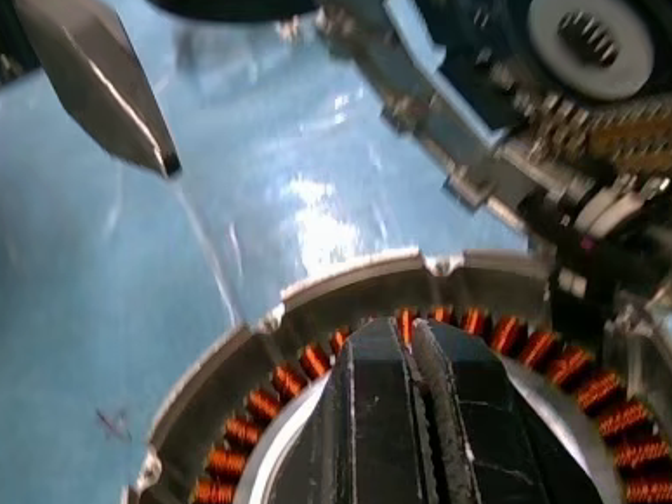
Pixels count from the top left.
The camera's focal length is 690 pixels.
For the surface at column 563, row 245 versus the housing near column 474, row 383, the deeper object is the surface at column 563, row 245.
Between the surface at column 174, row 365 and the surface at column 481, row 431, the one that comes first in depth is the surface at column 481, row 431.
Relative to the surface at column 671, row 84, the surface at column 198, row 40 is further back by 21.4 centimeters.
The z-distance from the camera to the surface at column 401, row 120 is 11.7 centimeters.
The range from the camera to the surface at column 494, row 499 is 6.1 centimeters.
